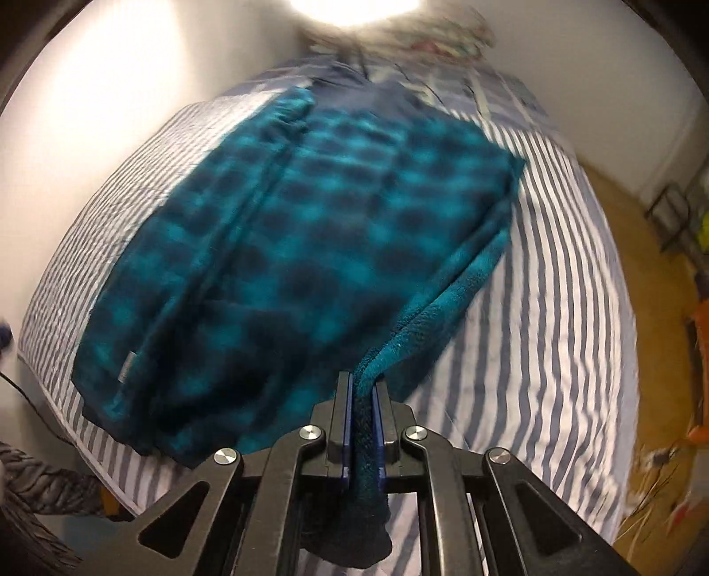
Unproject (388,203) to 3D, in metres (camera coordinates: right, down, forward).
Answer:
(0.039, -0.103, 0.268)

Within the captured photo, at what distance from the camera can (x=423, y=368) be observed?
0.199 meters

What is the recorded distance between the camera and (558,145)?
434 millimetres

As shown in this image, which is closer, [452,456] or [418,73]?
[452,456]

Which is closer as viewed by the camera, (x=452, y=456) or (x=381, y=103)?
(x=452, y=456)

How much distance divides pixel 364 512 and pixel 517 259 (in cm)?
27.4

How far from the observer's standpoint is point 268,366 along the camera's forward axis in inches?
7.67

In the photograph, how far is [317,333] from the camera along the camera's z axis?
207 millimetres

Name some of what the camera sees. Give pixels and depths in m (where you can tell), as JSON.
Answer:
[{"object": "patterned pillow", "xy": [425, 40]}, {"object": "blue-and-white striped bedspread", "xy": [553, 310], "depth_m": 0.227}]

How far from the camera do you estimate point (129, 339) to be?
18.9 cm

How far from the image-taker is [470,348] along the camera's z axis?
0.701ft

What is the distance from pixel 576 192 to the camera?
1.093ft

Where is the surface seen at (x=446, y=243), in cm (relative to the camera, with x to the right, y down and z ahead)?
(8.7, -5.6, 23.9)

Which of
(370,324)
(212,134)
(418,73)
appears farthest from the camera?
(418,73)

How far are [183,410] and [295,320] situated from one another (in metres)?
0.119

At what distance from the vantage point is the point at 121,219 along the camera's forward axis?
29.1cm

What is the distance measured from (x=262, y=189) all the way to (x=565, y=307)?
35.9 cm

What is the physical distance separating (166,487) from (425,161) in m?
0.445
